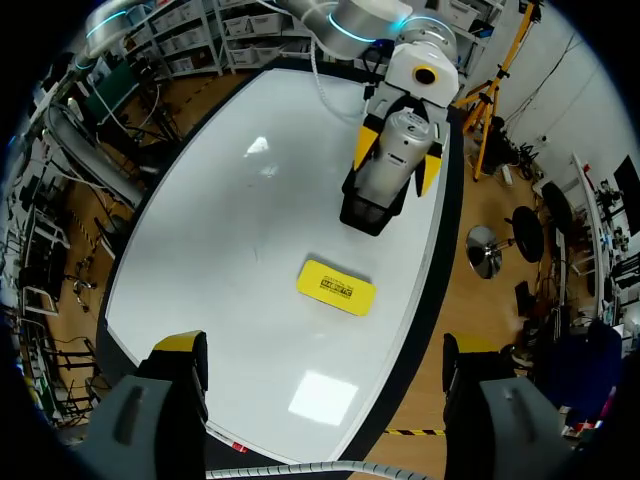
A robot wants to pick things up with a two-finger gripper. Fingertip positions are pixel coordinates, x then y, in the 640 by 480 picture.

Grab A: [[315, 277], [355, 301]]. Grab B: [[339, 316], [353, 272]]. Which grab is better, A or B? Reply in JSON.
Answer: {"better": "B", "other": "too_narrow"}

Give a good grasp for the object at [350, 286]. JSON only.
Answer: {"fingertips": [[326, 311], [344, 268]]}

